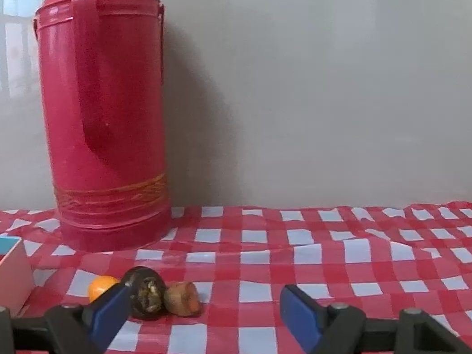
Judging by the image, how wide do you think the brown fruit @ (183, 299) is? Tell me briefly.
Measured across, the brown fruit @ (183, 299) comes to 1.2 inches.
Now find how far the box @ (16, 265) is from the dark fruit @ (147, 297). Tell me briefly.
Straight-line distance, the dark fruit @ (147, 297) to the box: 5.2 inches.
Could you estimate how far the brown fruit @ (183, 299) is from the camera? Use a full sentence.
From where the picture was taken, the brown fruit @ (183, 299) is about 10.6 inches away.
